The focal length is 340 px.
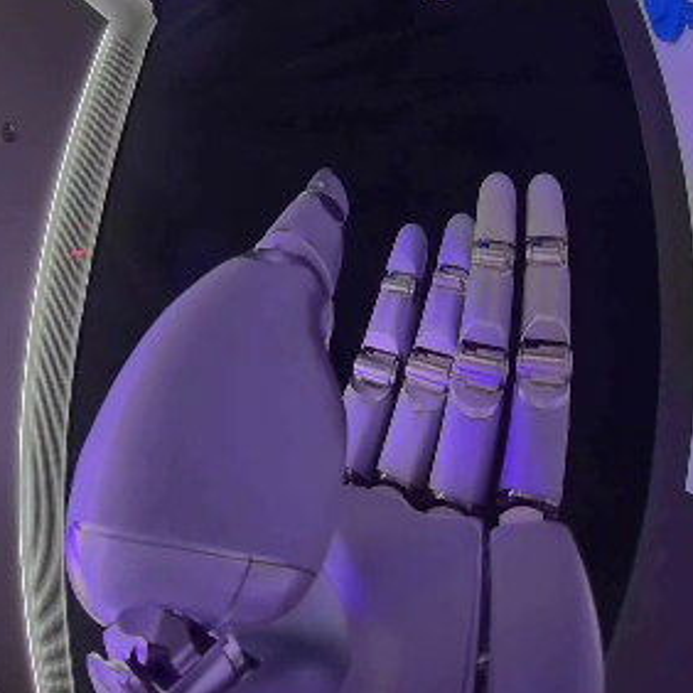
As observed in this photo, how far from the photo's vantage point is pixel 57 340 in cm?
103.9

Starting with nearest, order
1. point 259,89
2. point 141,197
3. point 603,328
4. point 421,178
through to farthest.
1. point 603,328
2. point 421,178
3. point 259,89
4. point 141,197

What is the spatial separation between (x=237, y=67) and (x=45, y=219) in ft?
3.382

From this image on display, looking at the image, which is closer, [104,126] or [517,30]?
[517,30]

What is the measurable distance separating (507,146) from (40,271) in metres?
1.672

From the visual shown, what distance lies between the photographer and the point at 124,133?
1104 millimetres

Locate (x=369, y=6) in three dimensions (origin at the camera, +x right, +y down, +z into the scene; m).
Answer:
(0.076, -0.652, 0.634)

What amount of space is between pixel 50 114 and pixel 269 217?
1.216m

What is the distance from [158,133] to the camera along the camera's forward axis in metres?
0.973

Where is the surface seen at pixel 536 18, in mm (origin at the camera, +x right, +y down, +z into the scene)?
(408, -506, 480)

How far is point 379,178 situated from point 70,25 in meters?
1.555

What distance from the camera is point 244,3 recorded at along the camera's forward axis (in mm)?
819

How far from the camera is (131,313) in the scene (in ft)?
3.205

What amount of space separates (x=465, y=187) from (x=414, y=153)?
0.389 ft

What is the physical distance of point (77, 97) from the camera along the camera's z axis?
979 millimetres

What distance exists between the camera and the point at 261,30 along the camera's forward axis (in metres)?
0.780

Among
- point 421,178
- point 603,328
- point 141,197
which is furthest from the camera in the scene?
point 141,197

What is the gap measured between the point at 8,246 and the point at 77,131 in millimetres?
503

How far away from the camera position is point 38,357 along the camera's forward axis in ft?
3.417

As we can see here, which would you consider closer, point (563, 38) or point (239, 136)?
point (563, 38)

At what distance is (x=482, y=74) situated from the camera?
53.6 cm

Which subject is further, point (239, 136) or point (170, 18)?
point (170, 18)

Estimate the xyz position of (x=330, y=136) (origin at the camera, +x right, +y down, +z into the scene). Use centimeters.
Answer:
(-3.0, -37.2, 67.7)
